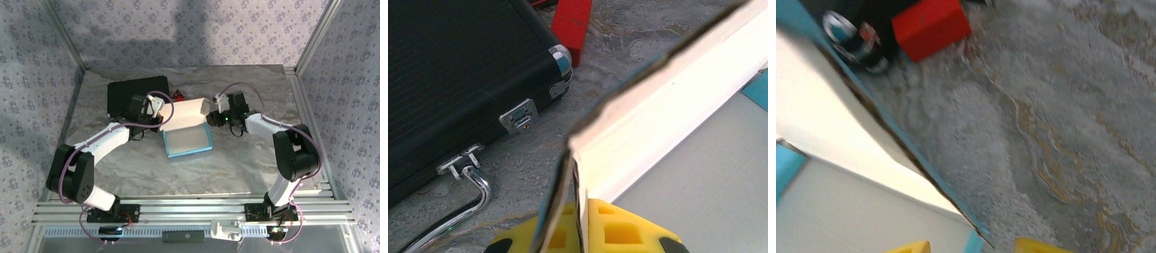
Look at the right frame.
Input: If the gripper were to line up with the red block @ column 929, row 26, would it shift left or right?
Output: left
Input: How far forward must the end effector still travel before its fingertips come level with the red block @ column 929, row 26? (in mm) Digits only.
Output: 163
